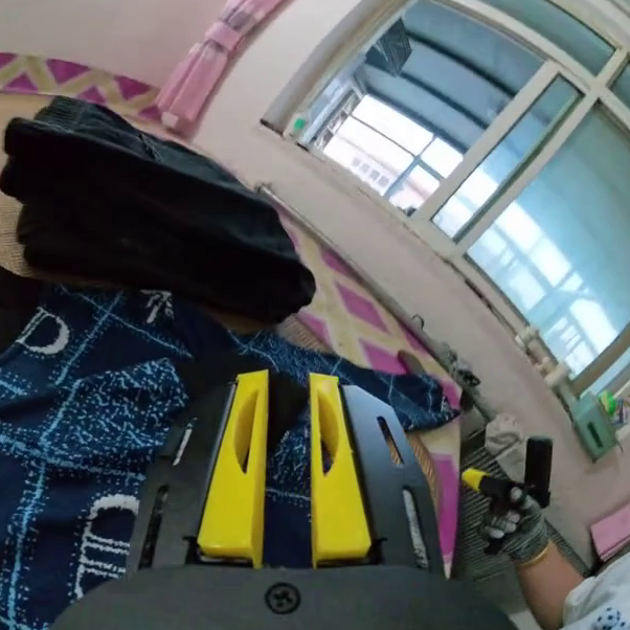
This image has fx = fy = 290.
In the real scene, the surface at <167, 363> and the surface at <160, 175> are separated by 0.197 m, point to point.
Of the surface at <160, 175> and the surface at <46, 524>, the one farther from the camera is the surface at <160, 175>.
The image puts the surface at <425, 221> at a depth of 1.249 m.
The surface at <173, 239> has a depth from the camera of 0.310 m.
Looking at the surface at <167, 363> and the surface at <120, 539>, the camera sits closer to the surface at <120, 539>.
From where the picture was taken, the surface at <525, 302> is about 1.170 m away.
